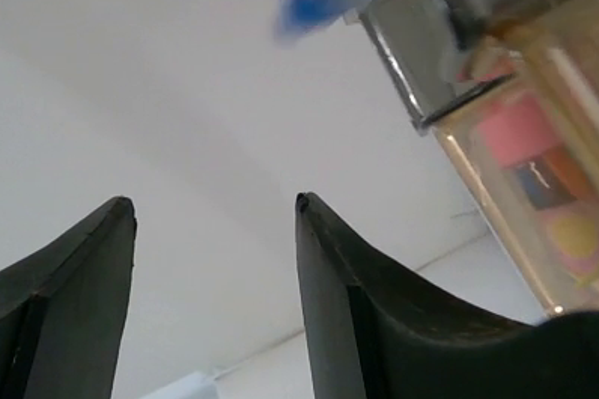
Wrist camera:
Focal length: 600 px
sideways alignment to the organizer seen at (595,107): Right: 5 centimeters
